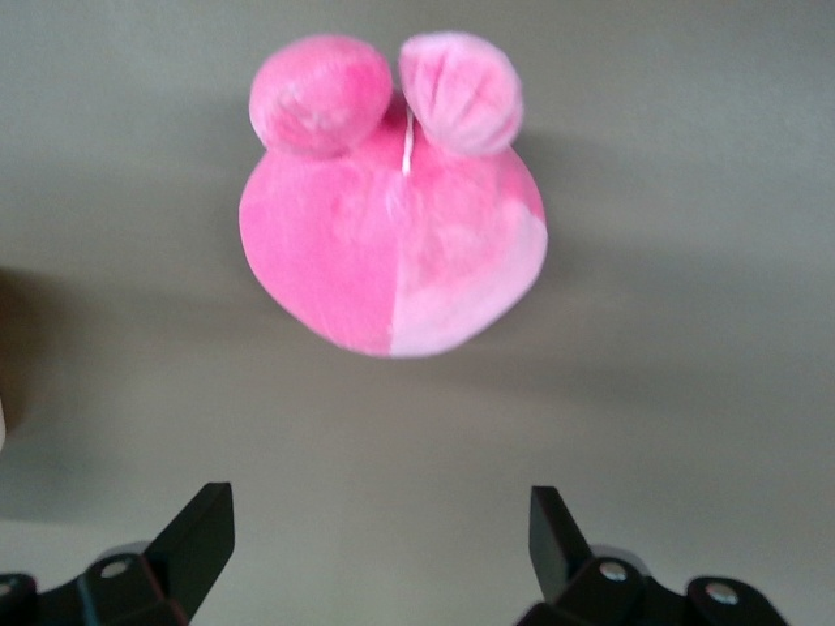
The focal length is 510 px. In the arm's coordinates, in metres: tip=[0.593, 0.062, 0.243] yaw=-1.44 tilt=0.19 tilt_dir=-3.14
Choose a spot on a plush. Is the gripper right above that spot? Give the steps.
Plush: pixel (393, 215)
Going straight down, the gripper lands at: (404, 350)
Offset right in the picture ≈ -0.002 m
Offset up in the picture ≈ 0.080 m
Picture right, in the arm's axes = (cos(yaw), sin(yaw)) = (cos(-1.44), sin(-1.44)) = (0.130, -0.991)
Picture up, in the arm's axes = (-sin(yaw), cos(yaw)) = (0.991, 0.130)
Move = offset right × picture right + offset up × picture up = -0.002 × (0.130, -0.991) + 0.080 × (0.991, 0.130) = (0.079, 0.012) m
Goal = tip + move = (0.593, 0.062) + (0.079, 0.012) = (0.672, 0.074) m
Length of the move = √(0.079² + 0.012²) = 0.080 m
Lined up (within 0.02 m)? 0.080 ≥ 0.02, so no
